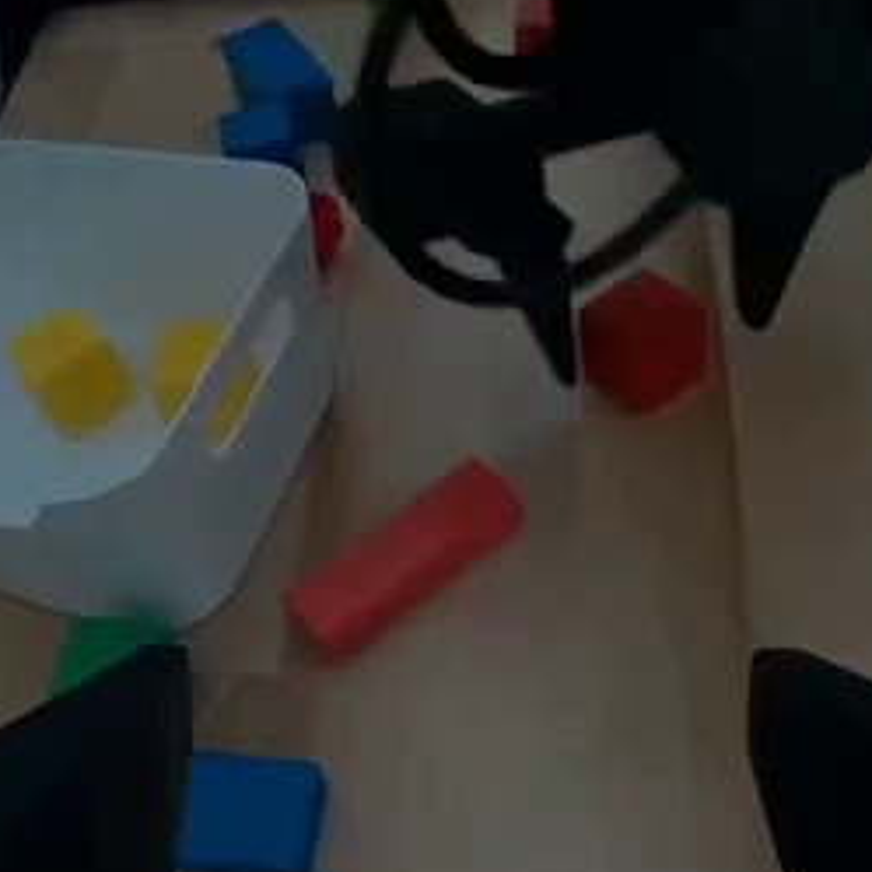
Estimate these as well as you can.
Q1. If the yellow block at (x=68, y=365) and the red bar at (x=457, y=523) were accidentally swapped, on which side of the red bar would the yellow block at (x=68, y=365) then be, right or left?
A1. right

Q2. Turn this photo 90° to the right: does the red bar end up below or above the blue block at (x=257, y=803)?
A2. below

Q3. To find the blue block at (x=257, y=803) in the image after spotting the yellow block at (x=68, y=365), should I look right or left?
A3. right

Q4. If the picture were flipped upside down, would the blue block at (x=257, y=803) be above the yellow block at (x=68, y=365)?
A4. yes

